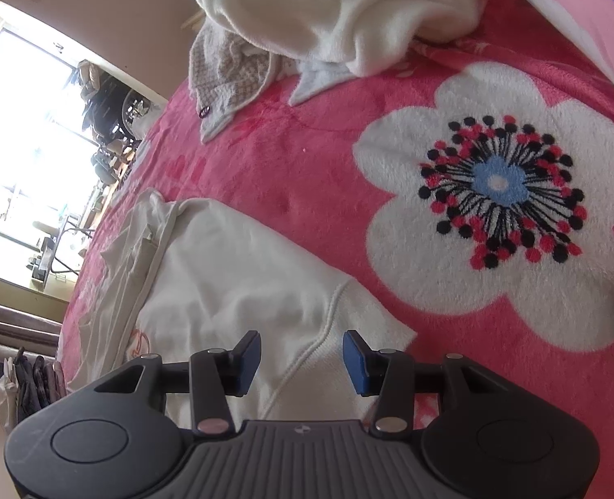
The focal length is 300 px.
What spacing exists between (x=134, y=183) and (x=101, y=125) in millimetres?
1556

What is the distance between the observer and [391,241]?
0.222 meters

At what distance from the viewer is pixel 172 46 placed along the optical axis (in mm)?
1266

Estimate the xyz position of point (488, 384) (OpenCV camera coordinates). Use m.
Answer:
(0.049, 0.036, 0.067)

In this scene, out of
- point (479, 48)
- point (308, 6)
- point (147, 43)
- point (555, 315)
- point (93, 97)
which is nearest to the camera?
point (555, 315)

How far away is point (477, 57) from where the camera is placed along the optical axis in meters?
0.221

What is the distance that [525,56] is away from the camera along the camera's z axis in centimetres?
18.8

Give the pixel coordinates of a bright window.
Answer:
(32, 128)

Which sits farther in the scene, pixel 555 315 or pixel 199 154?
pixel 199 154

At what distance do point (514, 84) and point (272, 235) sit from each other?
10.38 inches

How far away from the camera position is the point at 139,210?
51.3 centimetres

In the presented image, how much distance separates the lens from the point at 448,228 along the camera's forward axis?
199 mm

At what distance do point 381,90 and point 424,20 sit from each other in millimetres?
95

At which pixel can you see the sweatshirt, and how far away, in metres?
(240, 279), 0.286 metres

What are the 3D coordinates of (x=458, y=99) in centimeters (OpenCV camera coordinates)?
(13.5, -13.7, 22.9)

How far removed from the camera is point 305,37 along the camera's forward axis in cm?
31.1

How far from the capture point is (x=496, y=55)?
0.682 ft

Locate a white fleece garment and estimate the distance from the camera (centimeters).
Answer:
(346, 21), 24.6 centimeters

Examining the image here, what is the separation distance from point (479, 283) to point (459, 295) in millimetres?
15

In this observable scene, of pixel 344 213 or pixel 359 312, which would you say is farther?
pixel 344 213
